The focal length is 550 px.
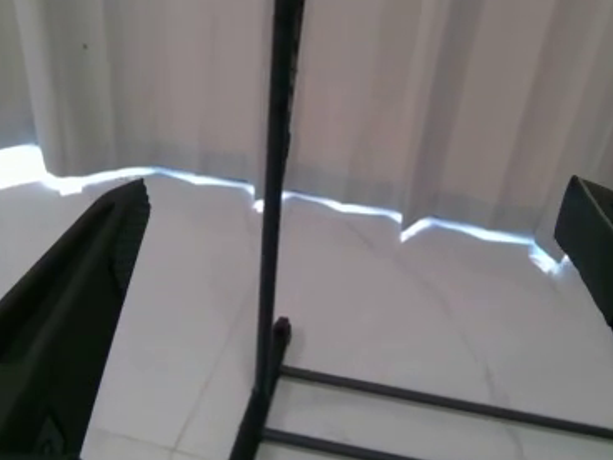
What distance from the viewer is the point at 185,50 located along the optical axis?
1495 millimetres

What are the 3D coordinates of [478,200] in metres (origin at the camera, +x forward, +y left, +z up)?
(1.553, -0.496, 0.085)

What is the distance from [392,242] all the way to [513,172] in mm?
401

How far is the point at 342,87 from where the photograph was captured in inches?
58.02

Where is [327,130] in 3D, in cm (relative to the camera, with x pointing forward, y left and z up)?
(155.1, -6.0, 28.5)

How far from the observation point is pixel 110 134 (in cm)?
163.5

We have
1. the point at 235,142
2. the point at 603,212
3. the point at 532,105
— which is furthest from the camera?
the point at 235,142

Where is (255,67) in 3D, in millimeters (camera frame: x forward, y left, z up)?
(1457, 137, 441)

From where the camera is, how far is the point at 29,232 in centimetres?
132.5

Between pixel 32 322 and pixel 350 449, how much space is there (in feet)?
2.699

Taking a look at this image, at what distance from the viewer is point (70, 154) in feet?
5.179

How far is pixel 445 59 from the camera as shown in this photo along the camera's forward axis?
1.358 meters

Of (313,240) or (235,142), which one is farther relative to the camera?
(235,142)

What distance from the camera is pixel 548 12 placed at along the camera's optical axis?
1266 millimetres

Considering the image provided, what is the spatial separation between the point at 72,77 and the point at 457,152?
3.599 ft

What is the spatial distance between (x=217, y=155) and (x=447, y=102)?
2.266 ft

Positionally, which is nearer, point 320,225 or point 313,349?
point 313,349

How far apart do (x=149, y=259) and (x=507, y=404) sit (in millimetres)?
832

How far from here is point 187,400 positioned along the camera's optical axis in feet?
3.138

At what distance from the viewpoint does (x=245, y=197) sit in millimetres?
1563

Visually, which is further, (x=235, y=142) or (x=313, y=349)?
(x=235, y=142)

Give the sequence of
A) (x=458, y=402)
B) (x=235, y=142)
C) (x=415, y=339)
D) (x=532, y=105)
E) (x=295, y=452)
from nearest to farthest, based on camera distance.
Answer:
(x=295, y=452), (x=458, y=402), (x=415, y=339), (x=532, y=105), (x=235, y=142)

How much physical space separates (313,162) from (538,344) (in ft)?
2.573
